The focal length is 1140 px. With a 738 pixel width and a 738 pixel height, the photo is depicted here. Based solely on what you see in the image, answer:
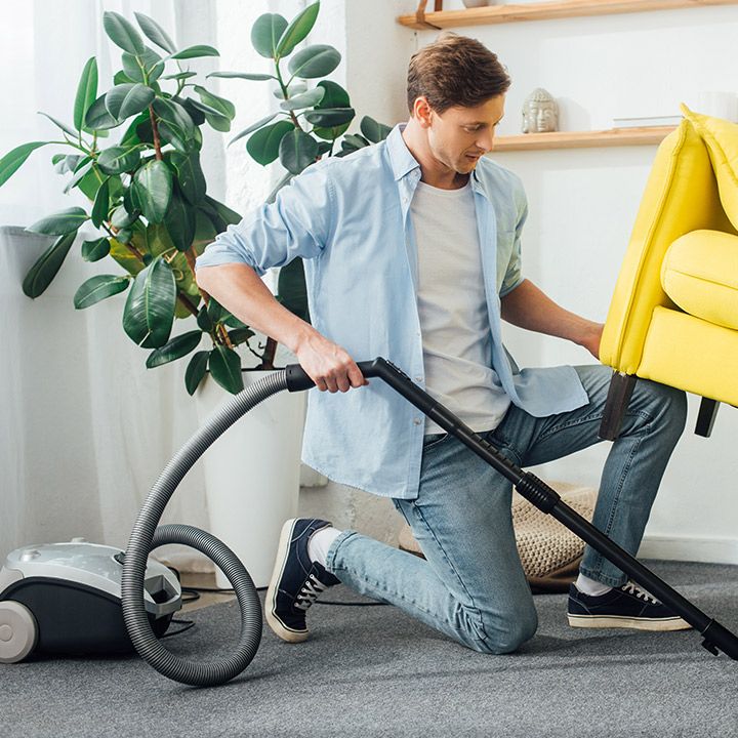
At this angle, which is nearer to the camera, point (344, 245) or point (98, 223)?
point (344, 245)

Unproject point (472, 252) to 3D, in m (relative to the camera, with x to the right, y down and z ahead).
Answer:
(0.18, -0.20, 1.96)

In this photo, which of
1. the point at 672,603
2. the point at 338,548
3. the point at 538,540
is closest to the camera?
the point at 672,603

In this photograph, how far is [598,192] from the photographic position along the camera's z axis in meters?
2.85

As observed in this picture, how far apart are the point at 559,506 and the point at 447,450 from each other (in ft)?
0.87

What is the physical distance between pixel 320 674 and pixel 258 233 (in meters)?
0.72

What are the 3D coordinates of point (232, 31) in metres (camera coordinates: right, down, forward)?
(-0.33, -0.82, 2.78)

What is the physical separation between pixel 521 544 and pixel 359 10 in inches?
51.8

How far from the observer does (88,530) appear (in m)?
2.52

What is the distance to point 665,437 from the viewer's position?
197cm

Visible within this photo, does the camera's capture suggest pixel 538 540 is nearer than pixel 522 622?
No

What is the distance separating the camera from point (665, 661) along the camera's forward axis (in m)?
1.86

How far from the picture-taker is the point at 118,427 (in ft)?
8.46

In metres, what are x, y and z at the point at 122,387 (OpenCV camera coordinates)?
(-0.56, 0.04, 2.60)

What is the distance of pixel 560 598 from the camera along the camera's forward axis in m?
2.38

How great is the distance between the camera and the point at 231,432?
8.20ft

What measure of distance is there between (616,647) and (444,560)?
341 mm

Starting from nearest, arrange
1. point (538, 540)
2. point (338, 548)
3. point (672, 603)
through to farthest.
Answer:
point (672, 603), point (338, 548), point (538, 540)

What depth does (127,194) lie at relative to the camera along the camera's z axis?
7.43 feet

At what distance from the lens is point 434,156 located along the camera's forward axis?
75.0 inches

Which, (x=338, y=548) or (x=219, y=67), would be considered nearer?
(x=338, y=548)

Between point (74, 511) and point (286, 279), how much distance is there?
2.29 ft

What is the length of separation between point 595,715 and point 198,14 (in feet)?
6.45
